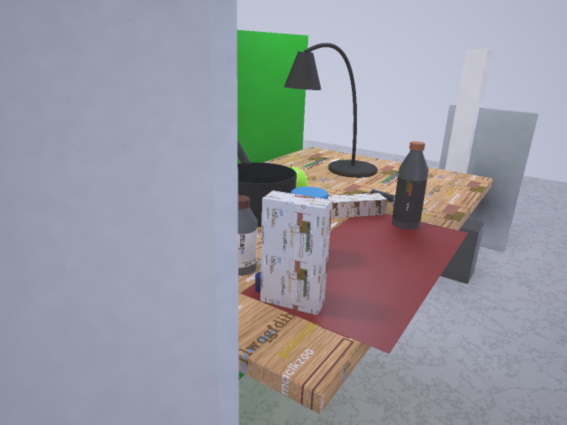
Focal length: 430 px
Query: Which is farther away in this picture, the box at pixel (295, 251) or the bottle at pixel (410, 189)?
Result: the bottle
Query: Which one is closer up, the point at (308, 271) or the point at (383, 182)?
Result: the point at (308, 271)
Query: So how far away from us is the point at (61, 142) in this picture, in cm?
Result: 29.5 cm
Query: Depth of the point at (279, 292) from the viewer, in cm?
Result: 61.6 cm
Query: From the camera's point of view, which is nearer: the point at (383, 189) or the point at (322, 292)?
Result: the point at (322, 292)
